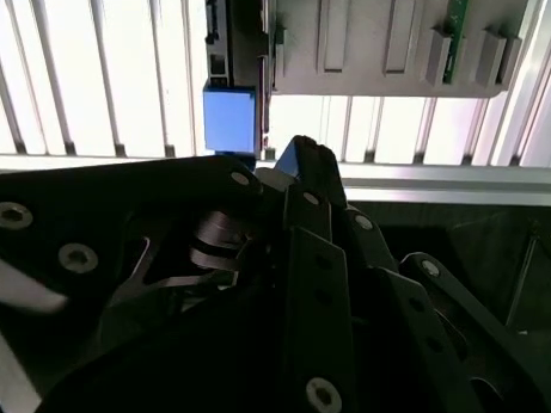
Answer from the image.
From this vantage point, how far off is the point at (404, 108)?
35.2 centimeters

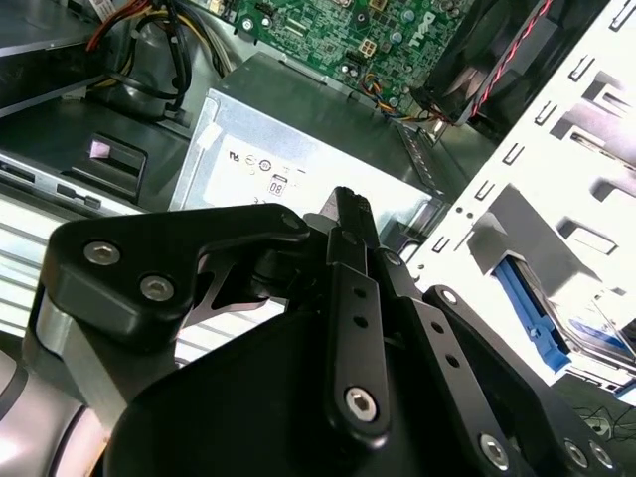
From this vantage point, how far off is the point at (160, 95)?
33.4 centimeters

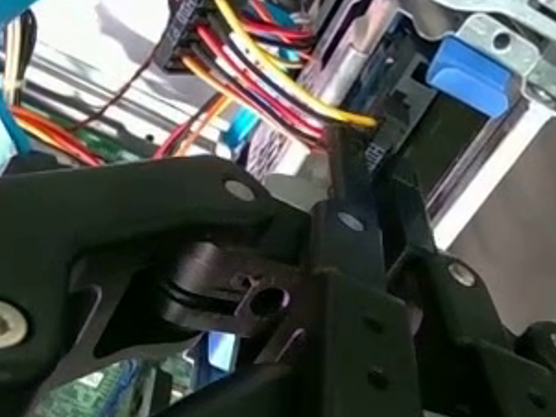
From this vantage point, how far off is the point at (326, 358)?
8.4 centimeters

